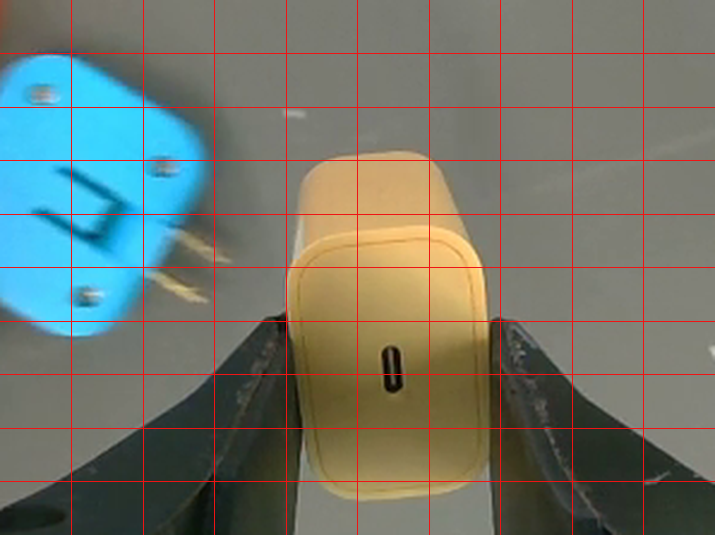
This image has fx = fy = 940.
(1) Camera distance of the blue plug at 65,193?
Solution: 0.244 meters
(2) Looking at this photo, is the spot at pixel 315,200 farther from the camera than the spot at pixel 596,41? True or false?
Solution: False
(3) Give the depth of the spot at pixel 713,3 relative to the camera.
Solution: 0.259 meters
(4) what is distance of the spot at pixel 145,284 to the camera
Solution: 0.265 meters
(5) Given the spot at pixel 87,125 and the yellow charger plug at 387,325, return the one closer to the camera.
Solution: The yellow charger plug at 387,325
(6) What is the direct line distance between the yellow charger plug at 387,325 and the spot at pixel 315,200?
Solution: 0.026 meters
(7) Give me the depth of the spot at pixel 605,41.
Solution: 0.259 meters
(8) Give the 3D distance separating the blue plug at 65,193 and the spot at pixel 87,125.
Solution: 0.018 meters
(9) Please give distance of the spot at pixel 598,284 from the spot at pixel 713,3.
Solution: 0.086 meters
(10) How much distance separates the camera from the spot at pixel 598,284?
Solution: 0.268 meters
